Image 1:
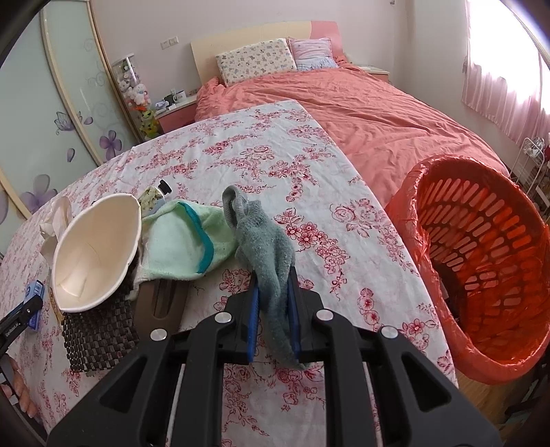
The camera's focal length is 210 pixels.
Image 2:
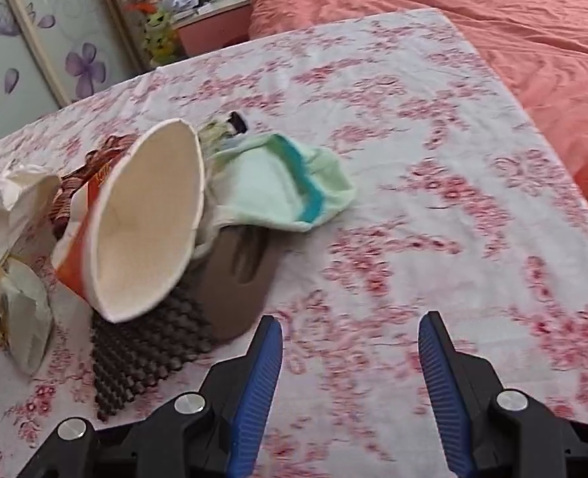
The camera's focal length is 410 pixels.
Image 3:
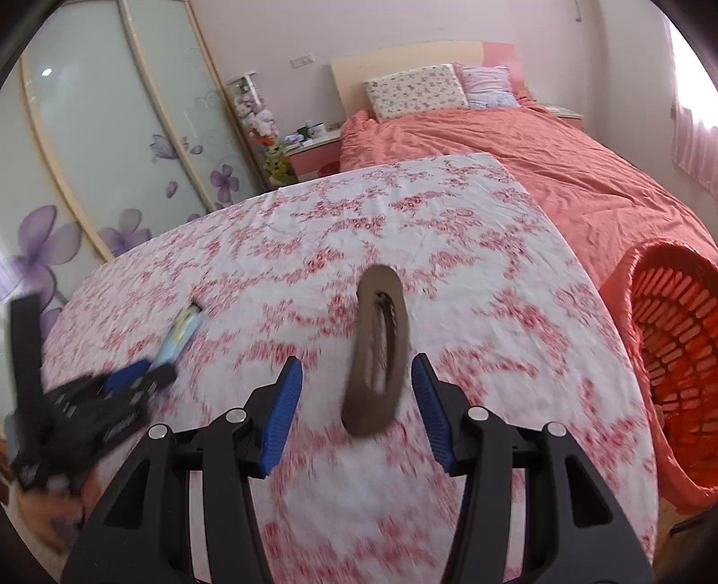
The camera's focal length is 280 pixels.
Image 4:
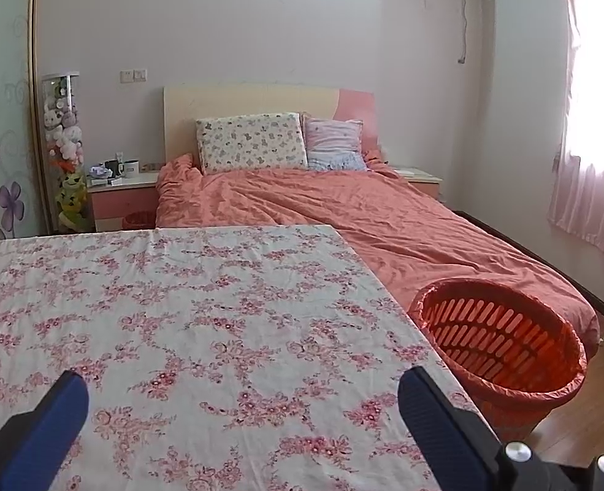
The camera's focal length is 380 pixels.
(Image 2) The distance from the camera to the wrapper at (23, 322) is 193 mm.
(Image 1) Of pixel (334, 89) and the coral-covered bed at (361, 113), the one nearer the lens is the coral-covered bed at (361, 113).
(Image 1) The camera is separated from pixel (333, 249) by 139 mm.
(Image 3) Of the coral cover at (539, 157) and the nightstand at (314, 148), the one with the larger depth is the nightstand.
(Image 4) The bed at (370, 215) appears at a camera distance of 1687 mm.
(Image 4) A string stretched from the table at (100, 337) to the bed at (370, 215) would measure 1451 mm.
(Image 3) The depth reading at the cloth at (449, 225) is 236 mm.
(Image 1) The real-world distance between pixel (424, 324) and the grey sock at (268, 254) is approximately 105 mm.
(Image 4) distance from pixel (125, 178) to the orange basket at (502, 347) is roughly 2151 mm
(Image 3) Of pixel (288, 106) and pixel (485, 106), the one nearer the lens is pixel (485, 106).
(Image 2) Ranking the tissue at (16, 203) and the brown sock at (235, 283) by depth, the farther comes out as the tissue.
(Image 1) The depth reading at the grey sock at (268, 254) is 115 mm.
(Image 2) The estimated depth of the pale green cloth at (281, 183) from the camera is 199 mm.
